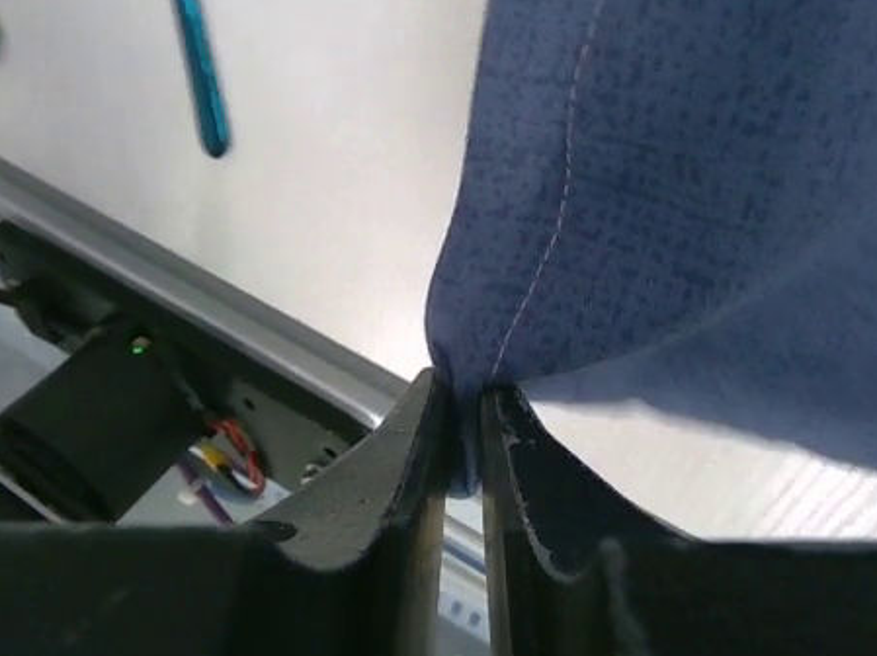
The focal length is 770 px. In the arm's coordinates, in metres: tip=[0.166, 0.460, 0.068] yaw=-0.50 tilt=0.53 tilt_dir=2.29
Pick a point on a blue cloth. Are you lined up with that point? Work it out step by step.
Blue cloth: pixel (784, 184)
Where the gripper would land: (574, 229)
Gap right in the picture ≈ 0.044 m
Gap up in the picture ≈ 0.038 m
Picture right, in the arm's axes = (cos(yaw), sin(yaw)) = (cos(-0.50), sin(-0.50)) = (0.878, -0.479)
Picture up, in the arm's axes = (-sin(yaw), cos(yaw)) = (0.479, 0.878)
Move = gap right * picture right + gap up * picture up = 0.044 * (0.878, -0.479) + 0.038 * (0.479, 0.878) = (0.057, 0.012) m
Target = tip + move = (0.166, 0.460) + (0.057, 0.012) = (0.223, 0.472) m
Length of the move = sqrt(0.057^2 + 0.012^2) = 0.058 m
Lined up (within 0.02 m)? 0.058 >= 0.02, so no
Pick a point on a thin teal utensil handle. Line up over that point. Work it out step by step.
Thin teal utensil handle: pixel (211, 108)
Where the gripper would land: (574, 229)
Gap right in the picture ≈ -0.113 m
Gap up in the picture ≈ 0.003 m
Picture right, in the arm's axes = (cos(yaw), sin(yaw)) = (cos(-0.50), sin(-0.50)) = (0.878, -0.479)
Picture up, in the arm's axes = (-sin(yaw), cos(yaw)) = (0.479, 0.878)
Move = gap right * picture right + gap up * picture up = -0.113 * (0.878, -0.479) + 0.003 * (0.479, 0.878) = (-0.098, 0.057) m
Target = tip + move = (0.166, 0.460) + (-0.098, 0.057) = (0.068, 0.517) m
Length of the move = sqrt((-0.098)^2 + 0.057^2) = 0.113 m
Lined up before the move (within 0.02 m)? 0.113 >= 0.02, so no
